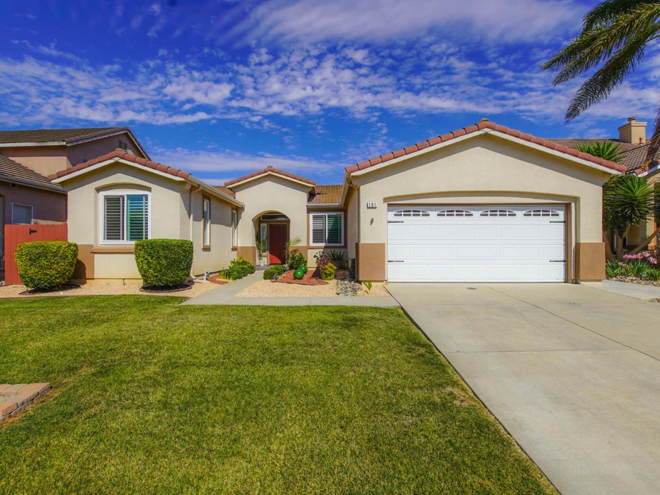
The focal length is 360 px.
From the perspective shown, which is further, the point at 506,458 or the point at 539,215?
the point at 539,215

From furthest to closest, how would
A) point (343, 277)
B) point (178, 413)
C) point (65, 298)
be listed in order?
point (343, 277), point (65, 298), point (178, 413)

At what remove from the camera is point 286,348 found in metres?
5.05

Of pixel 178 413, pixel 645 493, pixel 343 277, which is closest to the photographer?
pixel 645 493

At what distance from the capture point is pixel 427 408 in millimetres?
3449

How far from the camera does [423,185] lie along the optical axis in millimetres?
10818

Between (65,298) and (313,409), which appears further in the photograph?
(65,298)

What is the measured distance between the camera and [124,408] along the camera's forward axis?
11.2ft

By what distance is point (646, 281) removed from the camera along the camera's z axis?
36.2ft

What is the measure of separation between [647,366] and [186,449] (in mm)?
5170

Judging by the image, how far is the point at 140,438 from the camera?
292 centimetres

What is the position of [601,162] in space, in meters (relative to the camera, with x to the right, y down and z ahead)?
(7.73, -2.43, 10.51)

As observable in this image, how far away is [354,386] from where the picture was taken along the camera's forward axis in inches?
153

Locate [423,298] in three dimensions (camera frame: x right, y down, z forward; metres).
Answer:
(2.17, 1.19, 8.49)

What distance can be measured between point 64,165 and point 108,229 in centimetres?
772

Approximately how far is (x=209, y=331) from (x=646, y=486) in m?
5.38

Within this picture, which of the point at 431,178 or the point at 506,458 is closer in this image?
the point at 506,458

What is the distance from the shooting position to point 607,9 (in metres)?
12.9

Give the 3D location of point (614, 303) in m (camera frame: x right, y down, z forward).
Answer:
(6.16, 1.21, 7.99)

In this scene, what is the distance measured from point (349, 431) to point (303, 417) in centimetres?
45

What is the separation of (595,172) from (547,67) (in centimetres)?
527

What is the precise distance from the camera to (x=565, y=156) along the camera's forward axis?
10549mm

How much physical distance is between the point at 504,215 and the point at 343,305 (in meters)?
6.18
